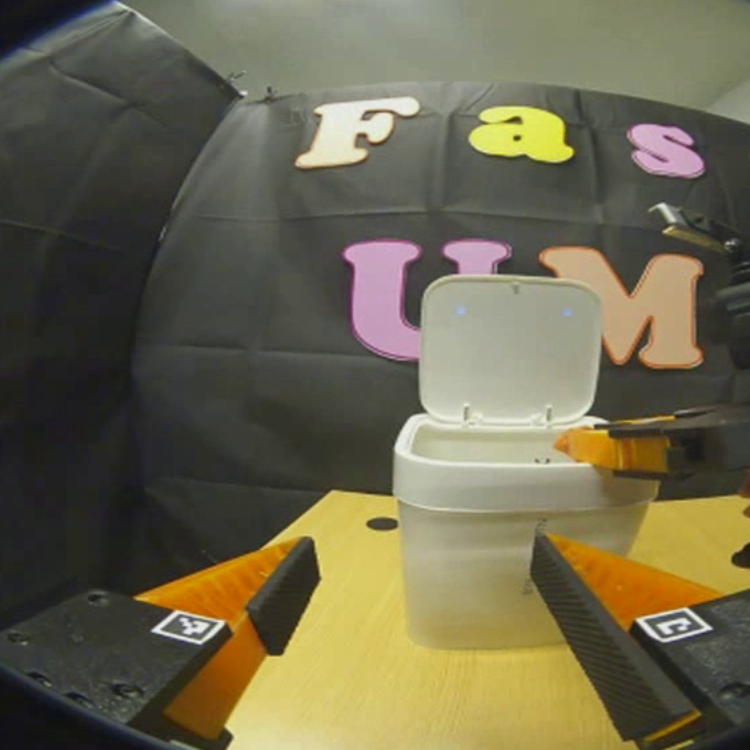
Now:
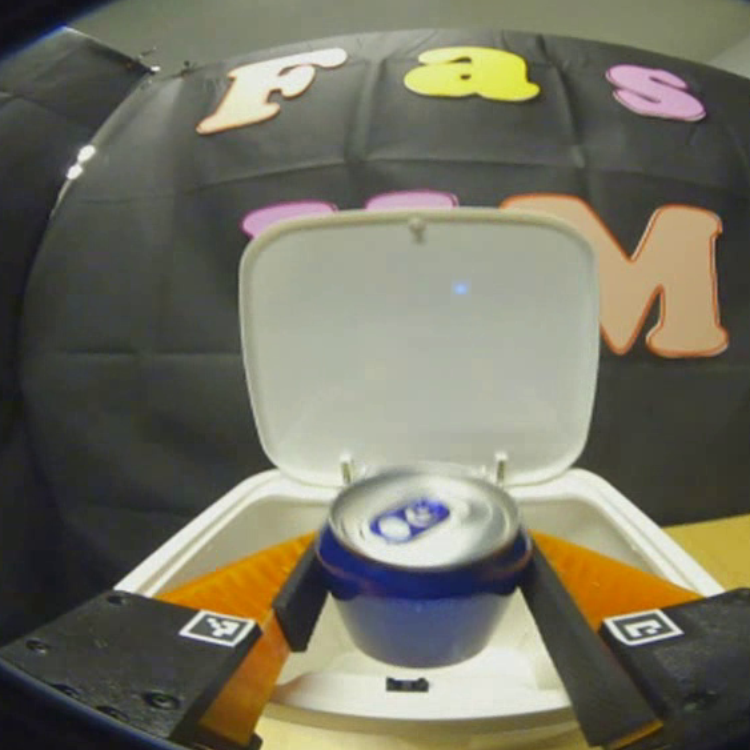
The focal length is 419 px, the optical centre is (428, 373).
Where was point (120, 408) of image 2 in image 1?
[223, 392]
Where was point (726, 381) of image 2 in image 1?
[700, 389]
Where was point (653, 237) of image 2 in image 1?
[648, 279]
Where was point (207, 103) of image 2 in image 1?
[299, 137]
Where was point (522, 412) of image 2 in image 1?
[563, 382]
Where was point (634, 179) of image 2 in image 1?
[639, 232]
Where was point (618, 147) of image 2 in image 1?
[630, 204]
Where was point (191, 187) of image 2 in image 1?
[293, 215]
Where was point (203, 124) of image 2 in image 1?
[300, 159]
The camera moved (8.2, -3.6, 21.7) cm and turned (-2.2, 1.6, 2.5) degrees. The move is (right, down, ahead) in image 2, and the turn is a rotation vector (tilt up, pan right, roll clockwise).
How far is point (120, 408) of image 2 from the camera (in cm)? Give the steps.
In image 1: (223, 392)
Lens distortion: too large to triangulate
Depth: about 58.9 cm
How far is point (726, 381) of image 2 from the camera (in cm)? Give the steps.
In image 1: (700, 389)
Lens distortion: too large to triangulate
Depth: about 53.7 cm
